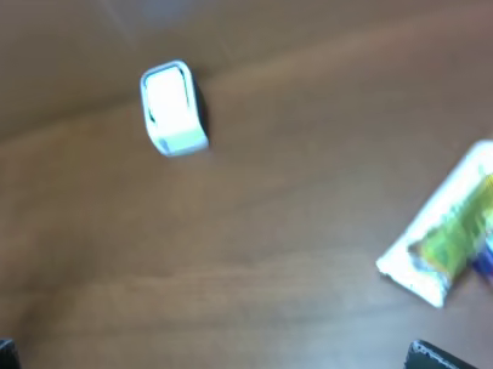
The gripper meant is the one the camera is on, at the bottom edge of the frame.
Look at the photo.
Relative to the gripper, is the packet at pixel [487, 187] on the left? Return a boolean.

False

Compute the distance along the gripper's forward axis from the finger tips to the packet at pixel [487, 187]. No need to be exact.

0.29 m.

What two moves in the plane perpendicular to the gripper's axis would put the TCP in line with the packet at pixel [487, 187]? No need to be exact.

0.27 m to the right / 0.06 m down.

